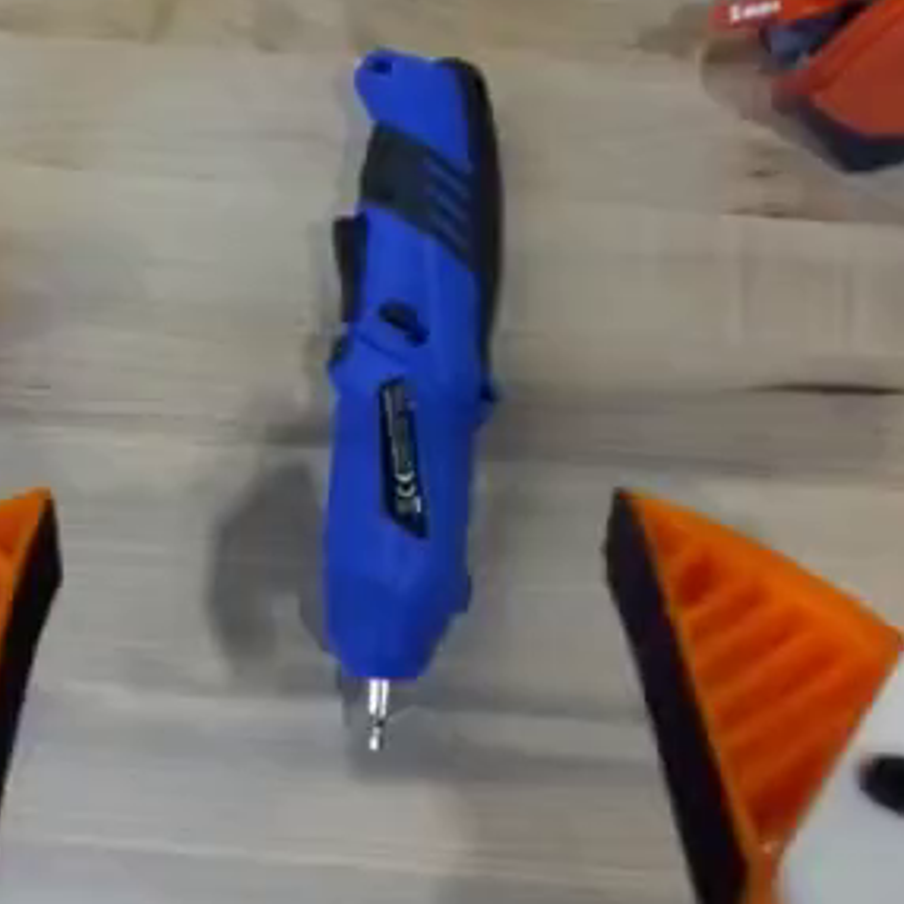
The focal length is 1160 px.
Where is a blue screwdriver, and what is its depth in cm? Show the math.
Location: (418, 238)
Edge pixels: (406, 681), (421, 59)
Apparent size = √((421 − 406)² + (681 − 59)²) = 622 px
Actual size ≈ 19.8 cm
Depth = focal length × actual size / apparent size = 1160 × 19.8 / 622 = 36.9 cm
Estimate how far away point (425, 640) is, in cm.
36.6
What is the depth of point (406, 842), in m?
0.404
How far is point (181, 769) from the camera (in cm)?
40.5
